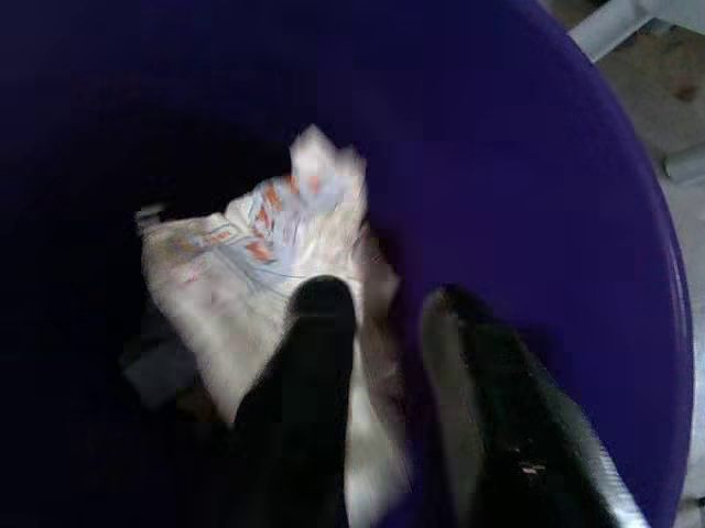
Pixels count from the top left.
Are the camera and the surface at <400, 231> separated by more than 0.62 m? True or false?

false

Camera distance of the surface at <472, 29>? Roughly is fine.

0.18 m

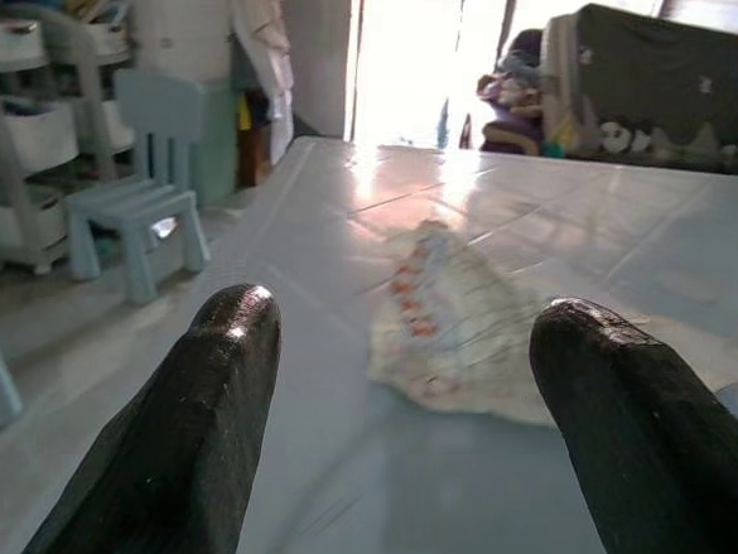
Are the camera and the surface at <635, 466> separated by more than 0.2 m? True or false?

false

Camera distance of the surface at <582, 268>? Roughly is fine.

0.42 m

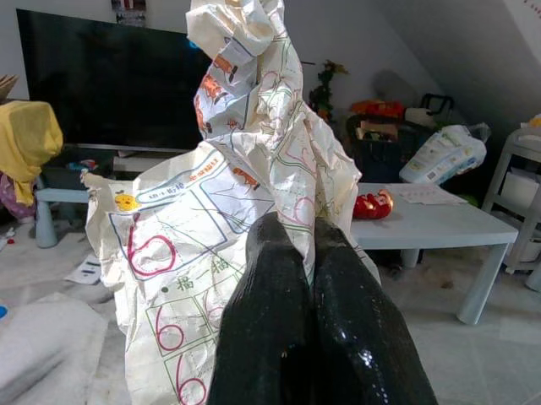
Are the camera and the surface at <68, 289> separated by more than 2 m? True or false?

false

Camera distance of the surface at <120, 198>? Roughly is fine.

0.16 m

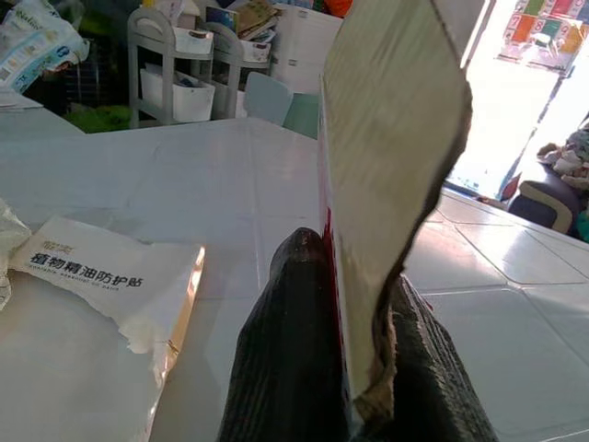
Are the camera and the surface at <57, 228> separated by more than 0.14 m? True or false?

true

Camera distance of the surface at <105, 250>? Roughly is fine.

0.23 m

